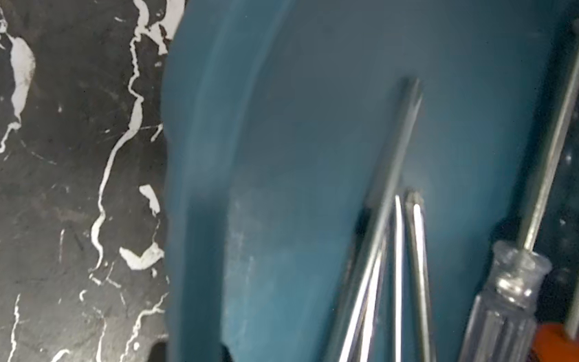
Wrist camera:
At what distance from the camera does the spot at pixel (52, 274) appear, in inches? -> Around 6.4 inches
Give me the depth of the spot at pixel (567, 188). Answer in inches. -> Around 7.0 inches
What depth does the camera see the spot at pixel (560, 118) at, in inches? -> Around 6.6 inches
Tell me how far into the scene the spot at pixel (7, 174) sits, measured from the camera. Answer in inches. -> Around 6.0 inches
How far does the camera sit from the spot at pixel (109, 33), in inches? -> Around 6.2 inches
